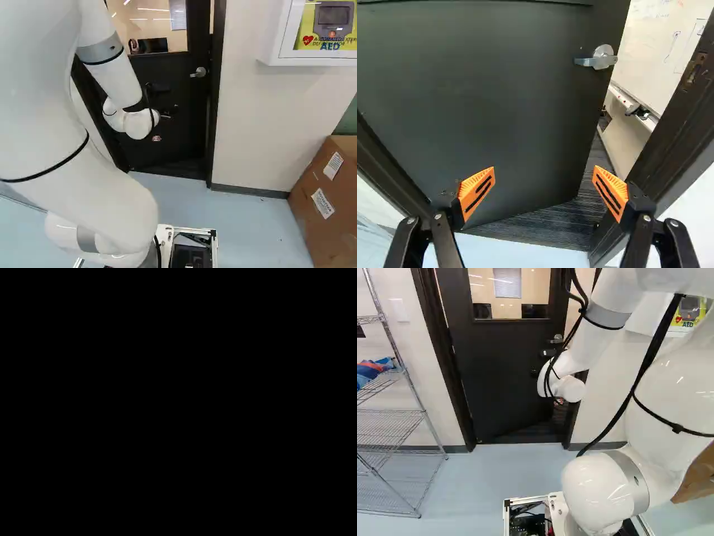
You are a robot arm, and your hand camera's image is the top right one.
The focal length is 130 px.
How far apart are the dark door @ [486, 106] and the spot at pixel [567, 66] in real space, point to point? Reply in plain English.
In the real scene, the dark door @ [486, 106] and the spot at pixel [567, 66] are separated by 337 mm, point to point.
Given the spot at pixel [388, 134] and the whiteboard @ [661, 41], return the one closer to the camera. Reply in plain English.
Between the spot at pixel [388, 134] and the whiteboard @ [661, 41], the one closer to the camera is the spot at pixel [388, 134].
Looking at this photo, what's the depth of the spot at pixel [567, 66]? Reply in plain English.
Seen from the camera, the spot at pixel [567, 66] lies at a depth of 488 mm.
